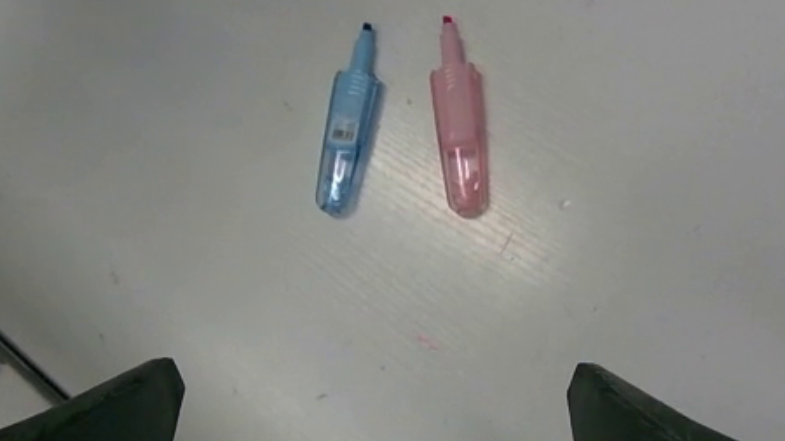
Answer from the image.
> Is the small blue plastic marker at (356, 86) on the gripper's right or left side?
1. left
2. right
1.
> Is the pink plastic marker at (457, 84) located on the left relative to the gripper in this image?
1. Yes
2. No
2.
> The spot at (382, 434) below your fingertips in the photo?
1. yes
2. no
1.
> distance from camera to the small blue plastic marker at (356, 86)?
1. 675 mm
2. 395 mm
2.
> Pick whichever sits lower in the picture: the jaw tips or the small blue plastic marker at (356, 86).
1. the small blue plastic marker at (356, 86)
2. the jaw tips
2.
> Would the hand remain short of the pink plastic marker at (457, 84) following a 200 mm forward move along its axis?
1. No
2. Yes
2.
